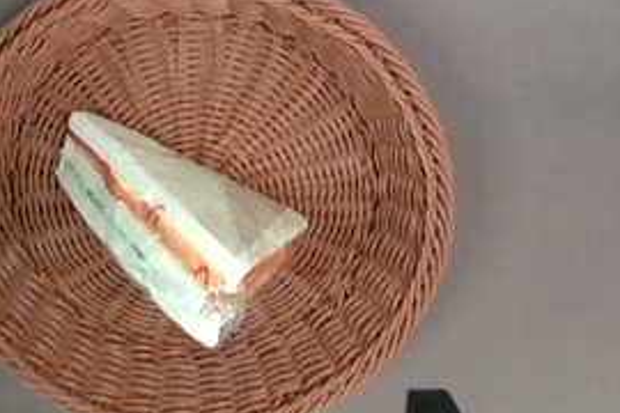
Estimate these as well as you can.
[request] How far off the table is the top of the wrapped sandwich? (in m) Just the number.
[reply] 0.128
